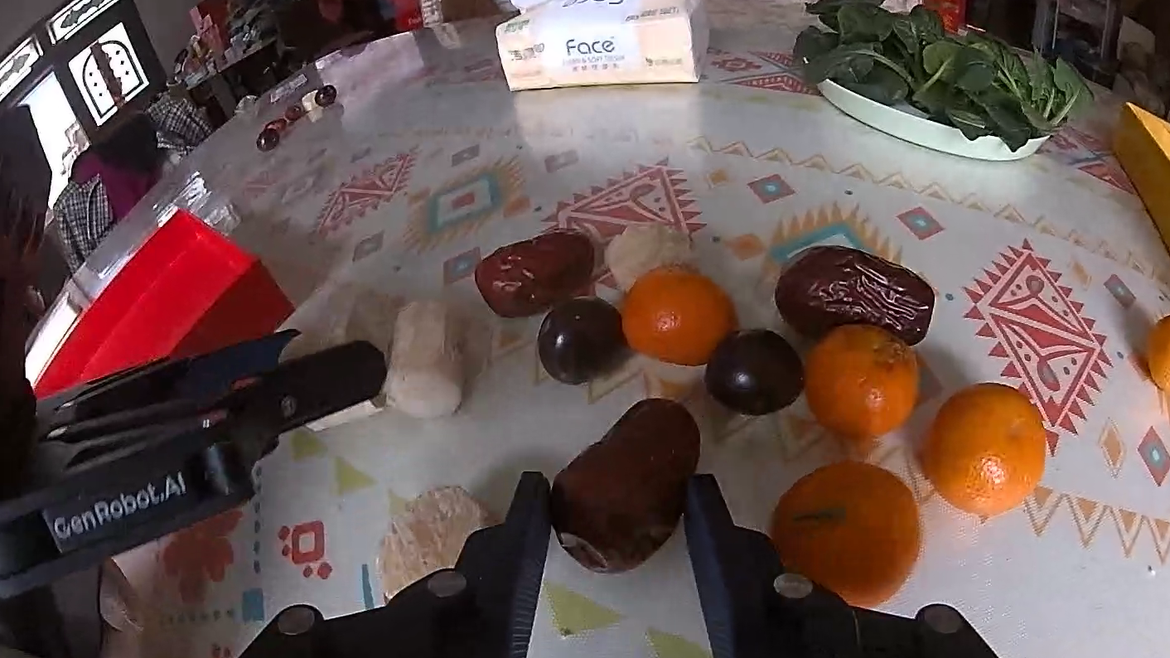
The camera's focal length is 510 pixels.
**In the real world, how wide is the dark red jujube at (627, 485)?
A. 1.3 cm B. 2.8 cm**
B

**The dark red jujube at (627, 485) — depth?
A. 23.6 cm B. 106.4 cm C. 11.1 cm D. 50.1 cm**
C

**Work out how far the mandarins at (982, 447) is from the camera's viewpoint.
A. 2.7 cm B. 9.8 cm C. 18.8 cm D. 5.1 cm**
B

